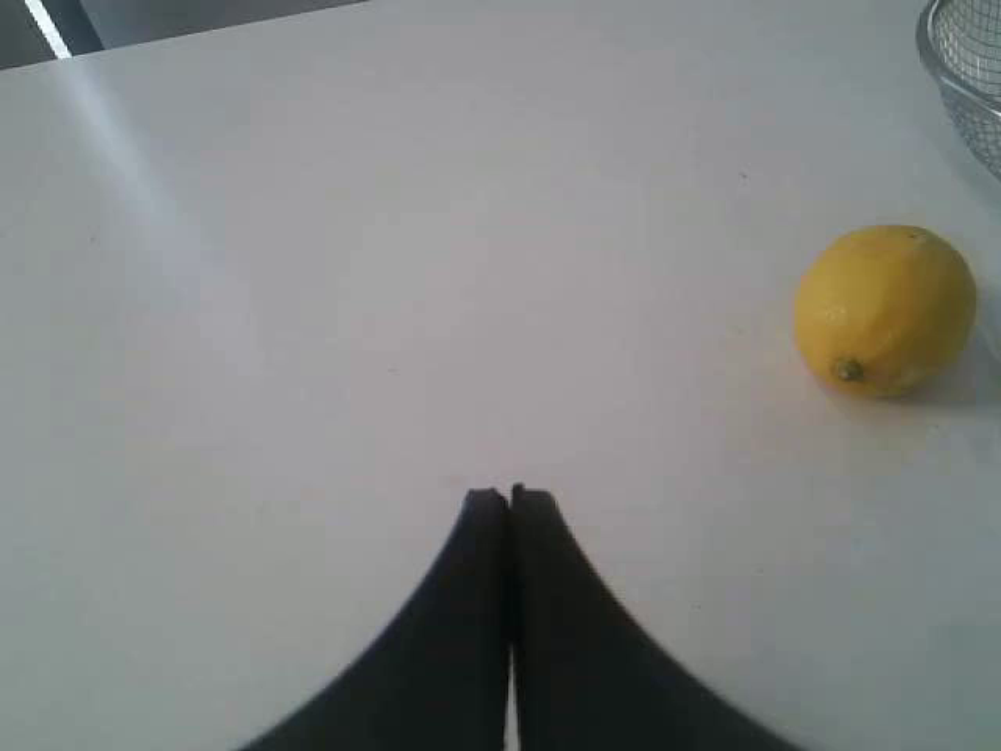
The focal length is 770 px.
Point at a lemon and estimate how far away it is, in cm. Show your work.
Location: (884, 309)
Opposite edges: (885, 226), (885, 398)
Size in pixels = 398 - 226 = 172 px
Real size ~ 5.9 cm
Depth = focal length * real size / size in pixels = 770 * 5.9 / 172 = 26.4 cm
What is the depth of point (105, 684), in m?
0.242
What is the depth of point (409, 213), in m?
0.417
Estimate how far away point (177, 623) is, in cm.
25.4
